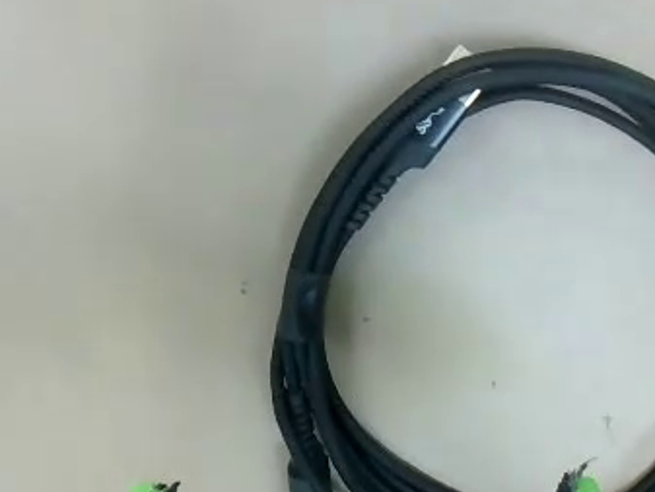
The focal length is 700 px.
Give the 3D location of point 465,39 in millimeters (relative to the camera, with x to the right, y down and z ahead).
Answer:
(39, -59, 194)

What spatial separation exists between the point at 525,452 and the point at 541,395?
0.020 meters

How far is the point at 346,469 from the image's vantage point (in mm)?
204

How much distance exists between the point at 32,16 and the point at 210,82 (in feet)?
0.194

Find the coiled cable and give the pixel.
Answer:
(545, 354)

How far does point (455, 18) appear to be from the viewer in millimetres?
193

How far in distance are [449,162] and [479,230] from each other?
0.072ft

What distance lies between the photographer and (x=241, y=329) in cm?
20.8

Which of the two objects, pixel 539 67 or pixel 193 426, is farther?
pixel 193 426

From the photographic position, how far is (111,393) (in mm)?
211

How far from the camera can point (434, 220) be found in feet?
0.666

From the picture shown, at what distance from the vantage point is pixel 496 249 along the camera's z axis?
0.205m

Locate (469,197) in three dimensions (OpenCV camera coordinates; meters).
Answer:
(0.041, -0.014, 0.202)

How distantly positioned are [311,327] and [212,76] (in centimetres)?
7.6

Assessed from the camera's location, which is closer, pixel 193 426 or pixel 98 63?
pixel 98 63

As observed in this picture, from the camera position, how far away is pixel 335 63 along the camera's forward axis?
0.195 metres

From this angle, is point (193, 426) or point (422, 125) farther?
point (193, 426)

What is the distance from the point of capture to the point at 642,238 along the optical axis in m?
0.205
